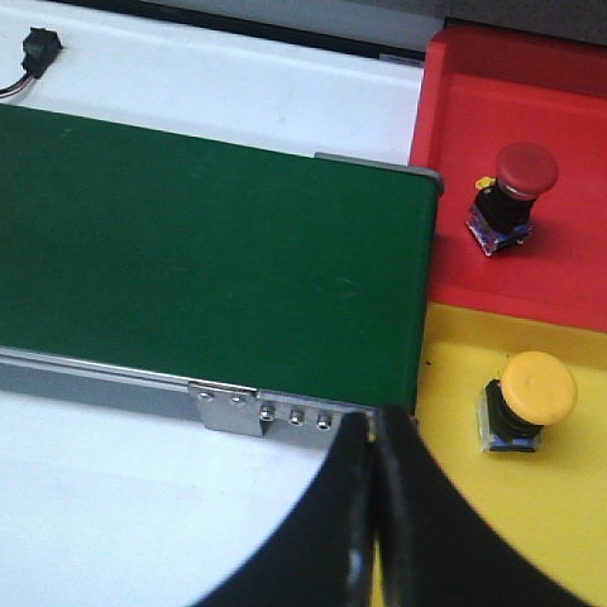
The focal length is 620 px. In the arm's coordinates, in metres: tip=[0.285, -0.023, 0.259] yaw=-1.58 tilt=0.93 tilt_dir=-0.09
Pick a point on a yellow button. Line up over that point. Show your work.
Yellow button: pixel (540, 391)
Where the gripper would land: below the picture
Gap right in the picture ≈ 0.098 m
Gap up in the picture ≈ 0.088 m
Picture right, in the arm's axes = (cos(yaw), sin(yaw)) = (cos(-1.58), sin(-1.58)) = (-0.009, -1.000)
Picture up, in the arm's axes = (-sin(yaw), cos(yaw)) = (1.000, -0.009)
Move = gap right × picture right + gap up × picture up = 0.098 × (-0.009, -1.000) + 0.088 × (1.000, -0.009) = (0.087, -0.099) m
New position = tip + move = (0.285, -0.023) + (0.087, -0.099) = (0.372, -0.122) m
Length of the move = √(0.087² + (-0.099)²) = 0.132 m
Already lined up (within 0.02 m)? 0.132 ≥ 0.02, so no
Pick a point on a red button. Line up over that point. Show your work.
Red button: pixel (526, 165)
Where the gripper would land: below the picture
Gap right in the picture ≈ 0.108 m
Gap up in the picture ≈ 0.227 m
Picture right, in the arm's axes = (cos(yaw), sin(yaw)) = (cos(-1.58), sin(-1.58)) = (-0.009, -1.000)
Picture up, in the arm's axes = (-sin(yaw), cos(yaw)) = (1.000, -0.009)
Move = gap right × picture right + gap up × picture up = 0.108 × (-0.009, -1.000) + 0.227 × (1.000, -0.009) = (0.226, -0.110) m
New position = tip + move = (0.285, -0.023) + (0.226, -0.110) = (0.511, -0.133) m
Length of the move = √(0.226² + (-0.110)²) = 0.251 m
Already lined up (within 0.02 m)? 0.251 ≥ 0.02, so no
